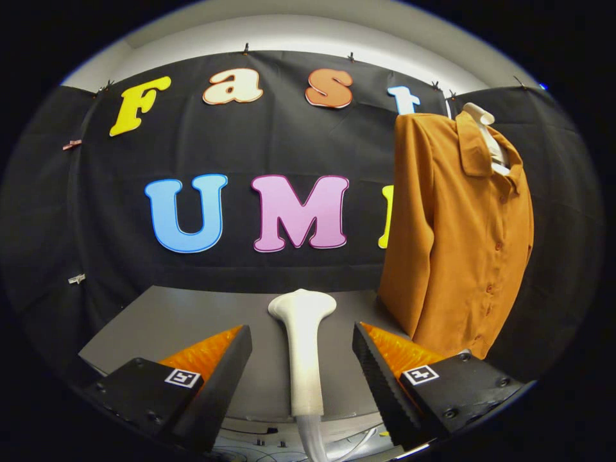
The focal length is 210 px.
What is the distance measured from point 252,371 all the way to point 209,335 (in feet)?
0.338

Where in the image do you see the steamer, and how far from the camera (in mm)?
(303, 346), 215 mm

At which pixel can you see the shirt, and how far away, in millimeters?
(458, 231), 250 millimeters

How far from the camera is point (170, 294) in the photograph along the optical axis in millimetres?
357

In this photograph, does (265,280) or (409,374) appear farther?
(265,280)

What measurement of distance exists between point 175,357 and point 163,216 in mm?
733

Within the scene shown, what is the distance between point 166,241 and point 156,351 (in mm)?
573

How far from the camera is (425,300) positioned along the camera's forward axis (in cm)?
25.1

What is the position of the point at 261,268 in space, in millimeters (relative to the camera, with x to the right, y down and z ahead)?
(-174, 160, 761)

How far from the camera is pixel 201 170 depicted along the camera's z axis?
64.4cm

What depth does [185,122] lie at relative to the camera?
1.918 feet

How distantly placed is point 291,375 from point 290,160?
2.355ft

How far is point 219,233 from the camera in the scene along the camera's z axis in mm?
701

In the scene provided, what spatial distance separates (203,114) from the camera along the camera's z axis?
0.597 metres

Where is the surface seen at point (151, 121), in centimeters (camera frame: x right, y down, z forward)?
(-61.3, -51.2, 53.8)

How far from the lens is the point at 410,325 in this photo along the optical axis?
25.7 cm

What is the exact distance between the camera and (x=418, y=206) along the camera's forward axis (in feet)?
0.810

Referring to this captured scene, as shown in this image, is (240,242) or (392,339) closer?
(392,339)

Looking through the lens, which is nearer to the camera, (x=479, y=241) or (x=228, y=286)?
(x=479, y=241)
